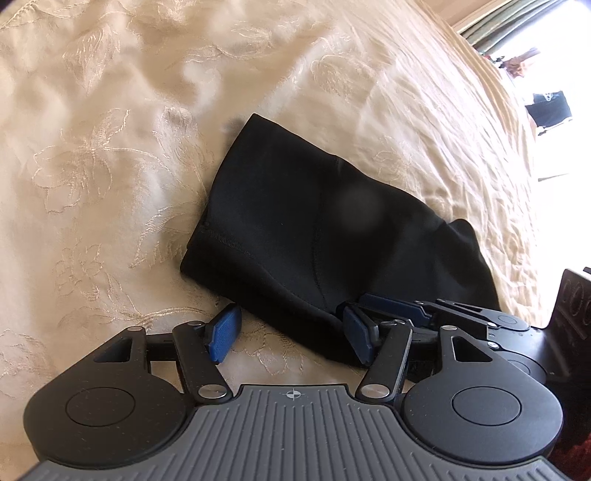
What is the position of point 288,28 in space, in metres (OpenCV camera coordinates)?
(-0.006, -0.262, 0.253)

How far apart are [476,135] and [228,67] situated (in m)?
0.602

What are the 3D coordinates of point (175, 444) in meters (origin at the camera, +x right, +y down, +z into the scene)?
(-0.025, 0.041, 0.042)

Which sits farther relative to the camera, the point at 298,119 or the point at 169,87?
the point at 298,119

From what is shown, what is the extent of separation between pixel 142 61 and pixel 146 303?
0.197 meters

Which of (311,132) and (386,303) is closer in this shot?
(386,303)

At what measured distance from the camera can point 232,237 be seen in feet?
0.525

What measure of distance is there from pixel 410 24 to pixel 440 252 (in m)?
0.749

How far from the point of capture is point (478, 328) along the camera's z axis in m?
0.144

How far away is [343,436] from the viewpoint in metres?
0.047

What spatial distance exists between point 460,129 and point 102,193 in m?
0.605

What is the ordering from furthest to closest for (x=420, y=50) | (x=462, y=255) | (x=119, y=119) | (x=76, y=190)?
(x=420, y=50) → (x=462, y=255) → (x=119, y=119) → (x=76, y=190)

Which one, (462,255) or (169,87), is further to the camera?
(462,255)

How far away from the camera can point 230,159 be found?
18.5 centimetres

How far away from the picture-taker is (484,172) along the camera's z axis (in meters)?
0.477

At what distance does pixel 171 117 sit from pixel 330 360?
21.4 centimetres

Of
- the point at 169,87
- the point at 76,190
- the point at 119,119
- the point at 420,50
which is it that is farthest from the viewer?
the point at 420,50

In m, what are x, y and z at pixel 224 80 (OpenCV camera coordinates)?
(-0.062, -0.149, 0.208)

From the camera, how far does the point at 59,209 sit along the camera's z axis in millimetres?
120

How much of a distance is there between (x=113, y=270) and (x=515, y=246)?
2.559 feet

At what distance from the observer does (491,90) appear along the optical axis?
865 mm

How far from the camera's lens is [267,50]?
23.3 cm

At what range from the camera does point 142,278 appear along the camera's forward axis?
141 mm
